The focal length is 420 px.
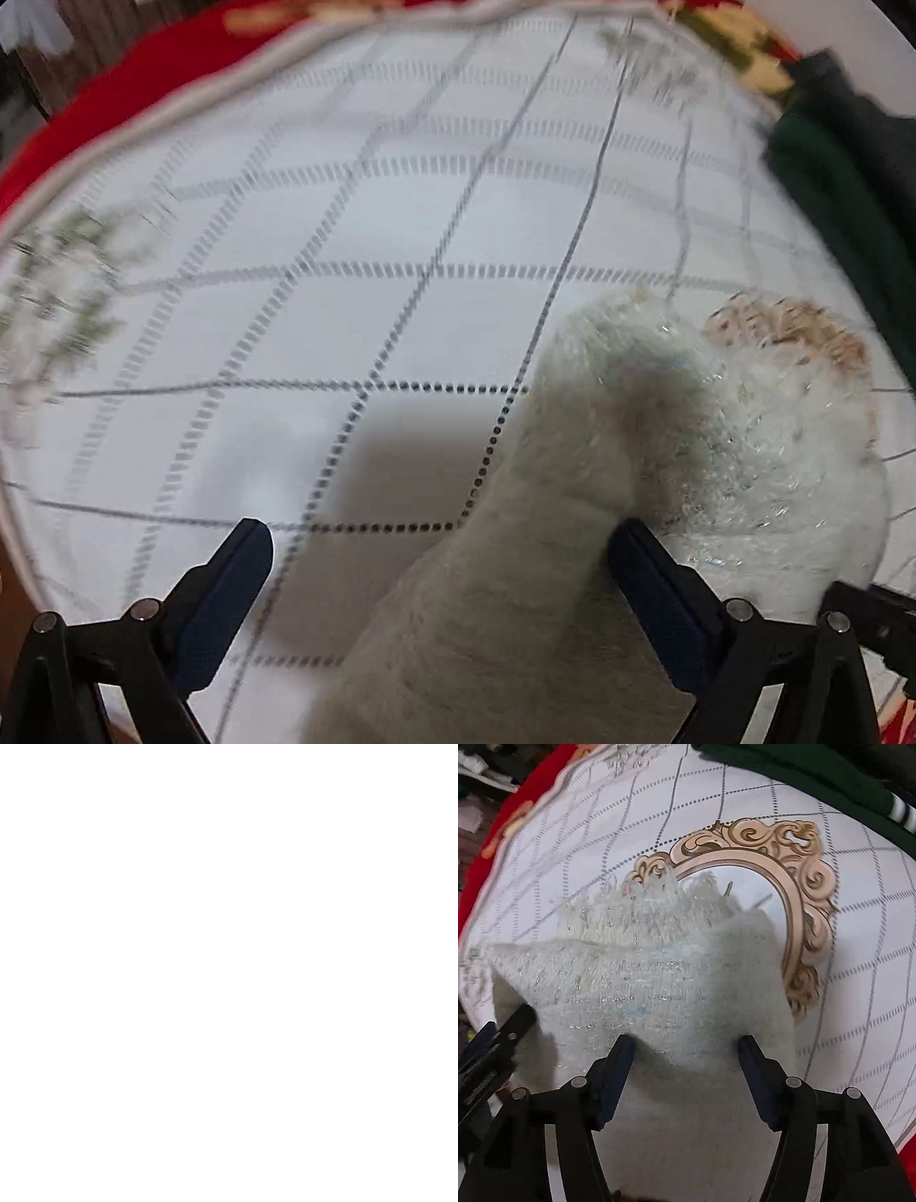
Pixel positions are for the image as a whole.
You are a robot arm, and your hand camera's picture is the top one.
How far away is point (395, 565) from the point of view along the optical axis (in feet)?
0.42

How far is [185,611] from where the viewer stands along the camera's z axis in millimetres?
55

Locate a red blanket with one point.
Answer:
(119, 94)

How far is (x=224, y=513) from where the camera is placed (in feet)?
0.40

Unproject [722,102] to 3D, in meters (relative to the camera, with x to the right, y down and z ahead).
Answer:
(0.302, -0.308, 0.315)

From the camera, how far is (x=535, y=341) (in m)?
0.15

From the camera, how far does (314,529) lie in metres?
0.13

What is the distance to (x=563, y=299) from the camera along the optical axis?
16.1 centimetres

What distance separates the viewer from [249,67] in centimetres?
20.1

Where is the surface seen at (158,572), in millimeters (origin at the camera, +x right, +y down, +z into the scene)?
(-114, 76, 113)

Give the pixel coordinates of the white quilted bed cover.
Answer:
(368, 215)

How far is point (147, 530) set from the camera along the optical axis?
4.55 inches

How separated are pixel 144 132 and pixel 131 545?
240 millimetres
